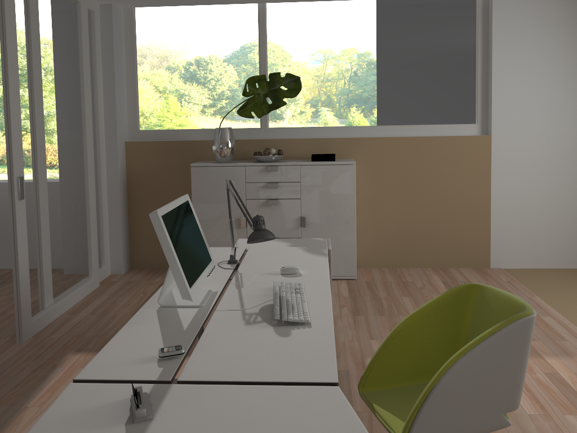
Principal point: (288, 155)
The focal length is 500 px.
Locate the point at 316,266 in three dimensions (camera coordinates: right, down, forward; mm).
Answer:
(151, 590, 2633)

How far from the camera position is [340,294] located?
4.20 meters

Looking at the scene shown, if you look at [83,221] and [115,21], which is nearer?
[83,221]

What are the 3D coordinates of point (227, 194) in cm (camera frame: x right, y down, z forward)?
(-33, 22, 274)

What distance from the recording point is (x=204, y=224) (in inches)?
182

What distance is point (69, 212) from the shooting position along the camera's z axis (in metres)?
4.05

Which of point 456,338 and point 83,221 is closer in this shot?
point 456,338

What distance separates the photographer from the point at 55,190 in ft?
12.6

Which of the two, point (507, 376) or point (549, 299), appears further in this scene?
point (549, 299)

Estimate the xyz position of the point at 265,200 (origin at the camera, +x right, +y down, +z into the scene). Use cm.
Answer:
(-22, 42, 458)

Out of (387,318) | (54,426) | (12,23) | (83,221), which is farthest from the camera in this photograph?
(83,221)

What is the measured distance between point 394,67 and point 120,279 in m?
3.35

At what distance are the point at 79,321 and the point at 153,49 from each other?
2.68 metres

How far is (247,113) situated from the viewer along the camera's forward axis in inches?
185

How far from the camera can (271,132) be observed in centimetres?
500

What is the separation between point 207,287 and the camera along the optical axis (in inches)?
91.4

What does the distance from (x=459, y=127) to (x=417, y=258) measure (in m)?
1.36

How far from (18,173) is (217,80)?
2.19 meters

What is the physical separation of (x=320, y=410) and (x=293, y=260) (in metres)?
1.44

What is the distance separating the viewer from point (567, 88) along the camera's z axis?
15.5 ft

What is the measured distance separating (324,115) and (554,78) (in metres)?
2.21

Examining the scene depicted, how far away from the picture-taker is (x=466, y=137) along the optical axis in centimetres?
480

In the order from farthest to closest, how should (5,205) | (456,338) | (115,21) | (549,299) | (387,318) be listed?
1. (5,205)
2. (115,21)
3. (549,299)
4. (387,318)
5. (456,338)
